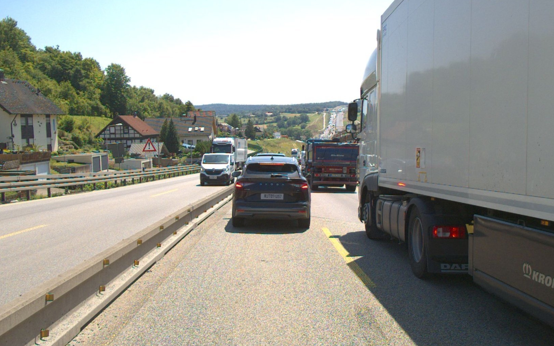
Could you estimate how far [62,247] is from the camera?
9.69m

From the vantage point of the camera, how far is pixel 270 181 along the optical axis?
11762 mm

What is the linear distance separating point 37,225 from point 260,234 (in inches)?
214

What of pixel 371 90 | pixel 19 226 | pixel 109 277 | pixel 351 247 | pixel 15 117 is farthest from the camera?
pixel 15 117

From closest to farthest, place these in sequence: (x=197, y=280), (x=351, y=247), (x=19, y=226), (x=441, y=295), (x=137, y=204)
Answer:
1. (x=441, y=295)
2. (x=197, y=280)
3. (x=351, y=247)
4. (x=19, y=226)
5. (x=137, y=204)

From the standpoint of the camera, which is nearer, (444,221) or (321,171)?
(444,221)

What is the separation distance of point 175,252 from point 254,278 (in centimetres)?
247

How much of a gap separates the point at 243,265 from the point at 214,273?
694 millimetres

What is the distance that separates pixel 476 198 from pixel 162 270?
4.33 metres

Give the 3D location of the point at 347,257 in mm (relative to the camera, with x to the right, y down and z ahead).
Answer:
(1150, 1308, 8996)

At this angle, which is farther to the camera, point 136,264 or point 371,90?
point 371,90

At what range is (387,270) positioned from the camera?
7.80 metres

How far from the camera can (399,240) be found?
8879 mm

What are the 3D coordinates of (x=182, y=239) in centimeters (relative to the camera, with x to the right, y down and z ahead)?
(-182, 121, 1054)

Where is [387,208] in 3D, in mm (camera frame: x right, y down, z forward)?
(1992, 624, 9970)

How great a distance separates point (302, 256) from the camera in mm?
8932

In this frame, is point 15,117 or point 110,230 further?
point 15,117

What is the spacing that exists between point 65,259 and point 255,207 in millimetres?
4297

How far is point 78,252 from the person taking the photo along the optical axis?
9170mm

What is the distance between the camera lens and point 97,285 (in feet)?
18.4

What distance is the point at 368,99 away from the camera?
12.0 m

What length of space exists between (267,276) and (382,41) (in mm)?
4805

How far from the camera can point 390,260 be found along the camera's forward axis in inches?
337
